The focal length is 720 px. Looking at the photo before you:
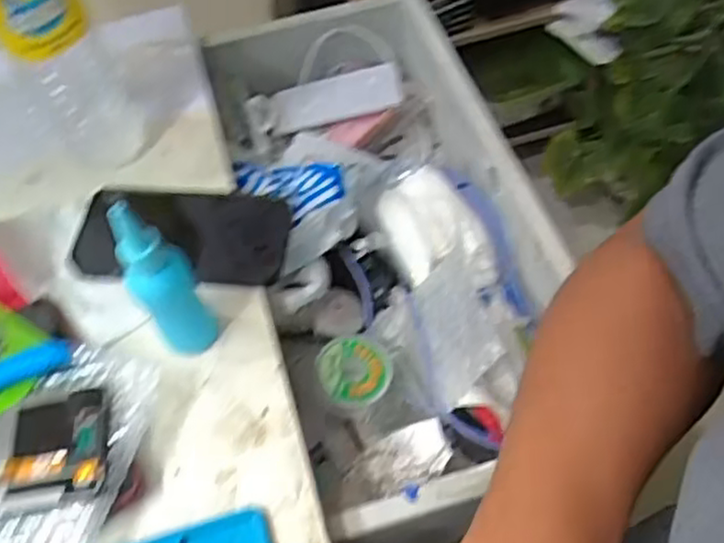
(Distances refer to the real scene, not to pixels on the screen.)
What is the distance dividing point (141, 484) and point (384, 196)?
1.022ft

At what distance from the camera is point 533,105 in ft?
4.281

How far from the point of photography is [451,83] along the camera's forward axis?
636 mm

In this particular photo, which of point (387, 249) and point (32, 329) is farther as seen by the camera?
point (387, 249)

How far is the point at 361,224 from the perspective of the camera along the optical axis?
59.1 cm

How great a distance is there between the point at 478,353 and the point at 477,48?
80.4 centimetres

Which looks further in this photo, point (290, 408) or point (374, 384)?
point (374, 384)

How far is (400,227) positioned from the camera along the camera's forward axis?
0.580 m

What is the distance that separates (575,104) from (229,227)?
0.937 m

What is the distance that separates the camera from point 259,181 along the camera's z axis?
0.570 meters

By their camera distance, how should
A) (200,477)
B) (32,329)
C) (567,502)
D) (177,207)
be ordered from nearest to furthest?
(567,502), (200,477), (32,329), (177,207)

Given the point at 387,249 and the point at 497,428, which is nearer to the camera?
the point at 497,428

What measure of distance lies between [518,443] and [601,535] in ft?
0.192

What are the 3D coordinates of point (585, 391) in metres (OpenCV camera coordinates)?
(0.116, 0.062, 0.364)

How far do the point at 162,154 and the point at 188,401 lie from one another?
0.751 feet

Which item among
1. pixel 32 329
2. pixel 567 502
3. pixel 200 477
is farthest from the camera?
pixel 32 329

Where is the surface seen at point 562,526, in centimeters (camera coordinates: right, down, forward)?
(8.7, 11.1, 30.2)

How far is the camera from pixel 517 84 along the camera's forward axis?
1.261 metres

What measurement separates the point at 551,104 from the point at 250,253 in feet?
2.971

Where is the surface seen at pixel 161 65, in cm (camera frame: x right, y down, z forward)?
(-16.4, -16.7, 60.5)

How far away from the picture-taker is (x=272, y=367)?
44.8 centimetres

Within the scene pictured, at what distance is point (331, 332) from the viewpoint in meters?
0.543

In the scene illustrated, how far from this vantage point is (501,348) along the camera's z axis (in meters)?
0.479
